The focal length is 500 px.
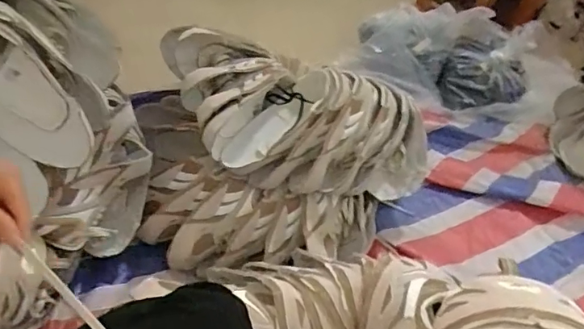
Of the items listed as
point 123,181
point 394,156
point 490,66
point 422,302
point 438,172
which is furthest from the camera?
point 490,66

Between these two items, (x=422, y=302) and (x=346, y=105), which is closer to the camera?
(x=422, y=302)

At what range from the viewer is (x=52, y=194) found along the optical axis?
2.378ft

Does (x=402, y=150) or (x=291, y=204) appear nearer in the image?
(x=291, y=204)

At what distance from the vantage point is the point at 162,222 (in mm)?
859

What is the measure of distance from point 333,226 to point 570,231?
1.680 feet

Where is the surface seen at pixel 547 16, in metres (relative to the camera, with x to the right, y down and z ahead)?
(0.901, -0.527, 1.836)

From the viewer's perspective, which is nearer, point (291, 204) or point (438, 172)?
point (291, 204)

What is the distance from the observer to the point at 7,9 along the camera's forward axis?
676 millimetres

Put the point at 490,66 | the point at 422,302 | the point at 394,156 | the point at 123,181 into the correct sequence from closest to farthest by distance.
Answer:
the point at 422,302
the point at 123,181
the point at 394,156
the point at 490,66

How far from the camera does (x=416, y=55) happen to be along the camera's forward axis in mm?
1304

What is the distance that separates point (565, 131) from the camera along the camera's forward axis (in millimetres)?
1227

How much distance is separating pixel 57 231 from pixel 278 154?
36.0 cm

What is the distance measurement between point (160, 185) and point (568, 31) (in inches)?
62.55

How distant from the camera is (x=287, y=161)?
2.693 ft

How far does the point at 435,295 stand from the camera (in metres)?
0.530

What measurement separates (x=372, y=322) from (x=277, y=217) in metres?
0.332

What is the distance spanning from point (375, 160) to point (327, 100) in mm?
153

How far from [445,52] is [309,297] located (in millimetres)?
932

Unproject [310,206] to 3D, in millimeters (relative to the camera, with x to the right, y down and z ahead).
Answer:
(29, 70, 850)

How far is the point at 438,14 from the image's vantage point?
55.30 inches

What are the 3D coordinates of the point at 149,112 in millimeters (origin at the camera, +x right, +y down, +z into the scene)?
(-287, -105, 993)

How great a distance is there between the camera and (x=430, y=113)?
4.336 feet
